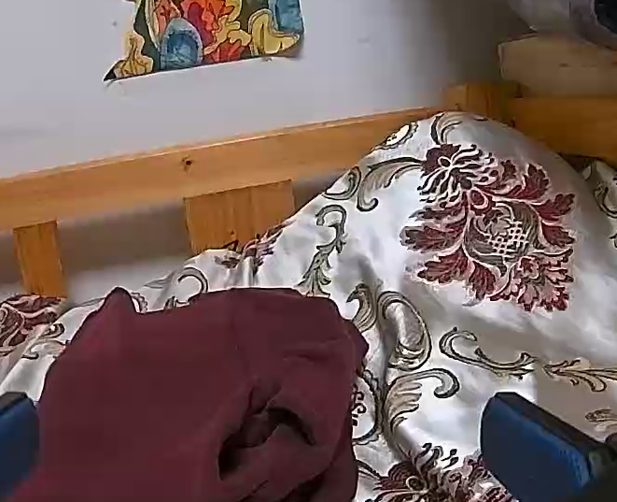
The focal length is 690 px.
[INFO] camera range to the point at (597, 16): 46.5 cm
[INFO] the point at (444, 8) distance to camera: 83.8 cm
[INFO] farther from viewpoint the point at (58, 398) vs the point at (438, 151): the point at (438, 151)
